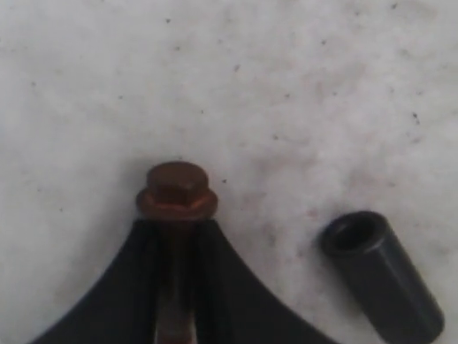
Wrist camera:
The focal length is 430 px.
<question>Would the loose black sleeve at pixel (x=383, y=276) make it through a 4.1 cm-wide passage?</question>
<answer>yes</answer>
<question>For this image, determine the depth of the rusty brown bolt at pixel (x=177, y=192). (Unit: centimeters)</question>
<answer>10.2 cm</answer>
